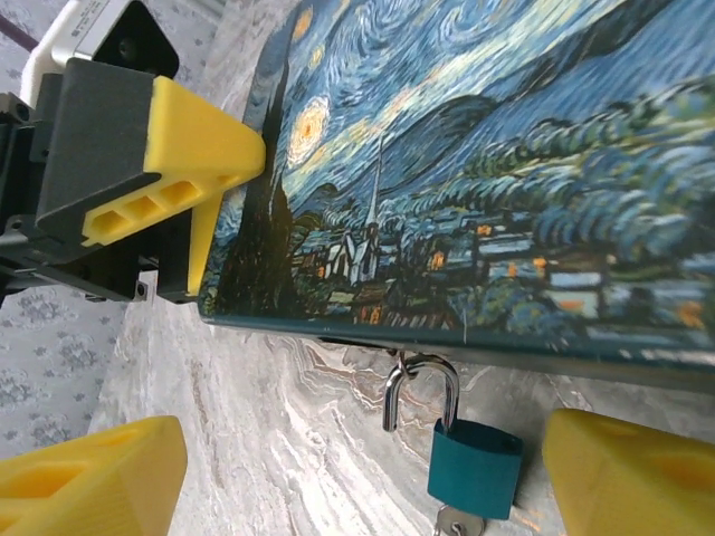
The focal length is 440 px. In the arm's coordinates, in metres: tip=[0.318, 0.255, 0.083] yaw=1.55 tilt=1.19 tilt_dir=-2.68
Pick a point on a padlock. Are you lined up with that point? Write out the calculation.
Padlock: pixel (476, 469)
Going straight down, the gripper lands at: (486, 449)
Offset right in the image ≈ -0.004 m
Offset up in the image ≈ -0.004 m
Image right, in the arm's axes = (cos(yaw), sin(yaw)) = (cos(1.55), sin(1.55)) = (0.021, 1.000)
Image up, in the arm's axes = (-sin(yaw), cos(yaw)) = (-1.000, 0.021)
Move = offset right · image right + offset up · image up = -0.004 · (0.021, 1.000) + (-0.004) · (-1.000, 0.021) = (0.004, -0.004) m
Target = tip + move = (0.318, 0.255) + (0.004, -0.004) = (0.322, 0.251) m
Distance to move = √(0.004² + (-0.004)²) = 0.006 m
Lined up (within 0.02 m)? 0.006 < 0.02, so yes
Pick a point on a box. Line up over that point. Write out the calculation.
Box: pixel (503, 168)
Going straight down, the gripper lands at: (486, 449)
Offset right in the image ≈ 0.049 m
Offset up in the image ≈ 0.034 m
Image right, in the arm's axes = (cos(yaw), sin(yaw)) = (cos(1.55), sin(1.55)) = (0.021, 1.000)
Image up, in the arm's axes = (-sin(yaw), cos(yaw)) = (-1.000, 0.021)
Move = offset right · image right + offset up · image up = 0.049 · (0.021, 1.000) + 0.034 · (-1.000, 0.021) = (-0.033, 0.050) m
Target = tip + move = (0.318, 0.255) + (-0.033, 0.050) = (0.285, 0.305) m
Distance to move = √((-0.033)² + 0.050²) = 0.060 m
Lined up already (within 0.02 m)? 0.060 ≥ 0.02, so no
